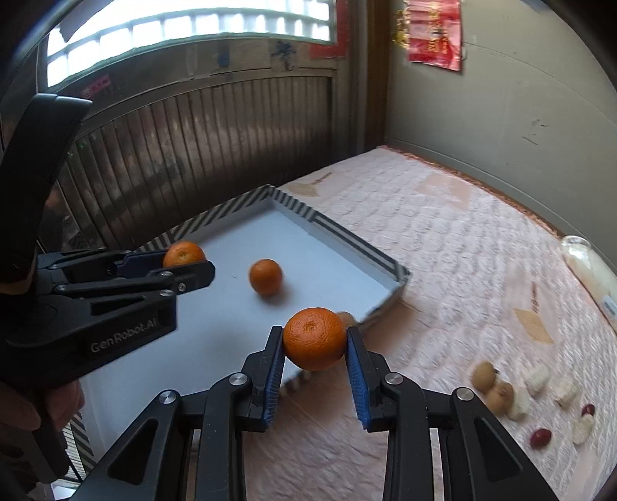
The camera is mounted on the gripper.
Prompt: Distance of the surface at <411, 331> from the lens, in metres? Round it. Answer in a sentence.
Response: From where the picture was taken, the surface at <411, 331> is about 0.19 metres away.

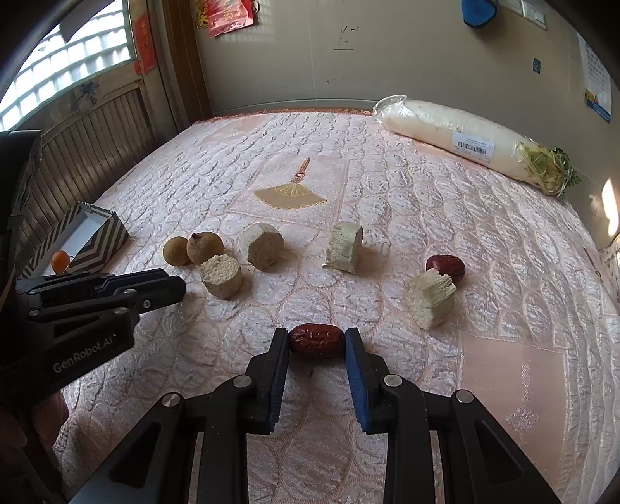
Prompt: Distance of the surface at <188, 375> from the lens, in metres? Round it. Answer in a sentence.
Response: From where the picture was taken, the surface at <188, 375> is about 0.12 metres away.

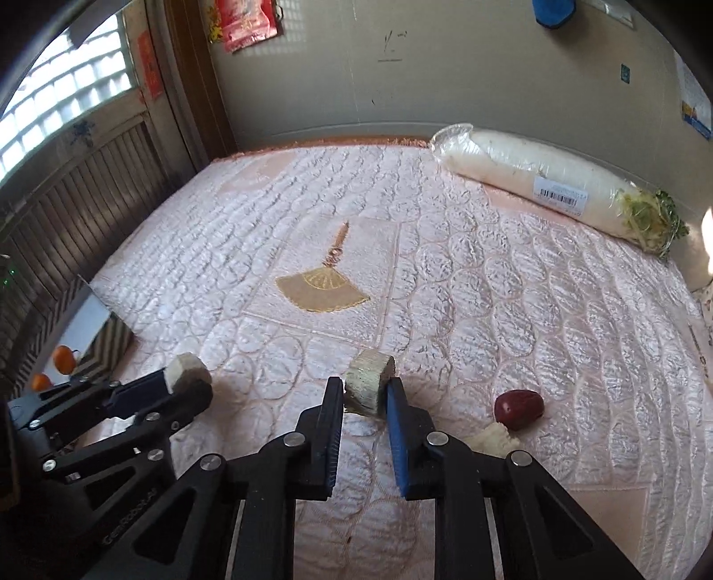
Prompt: Distance of the surface at <357, 544> from the lens, in metres? Round it. Answer in a sentence.
Response: From where the picture was taken, the surface at <357, 544> is about 0.10 metres away.

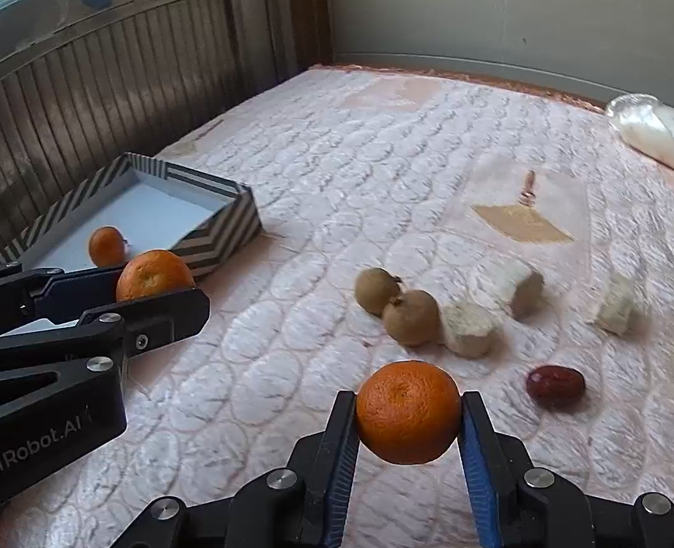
Prompt: Distance of the surface at <490, 212> from the lens, in metres? Round it. Answer in a sentence.
Response: From where the picture was taken, the surface at <490, 212> is about 0.27 metres away.

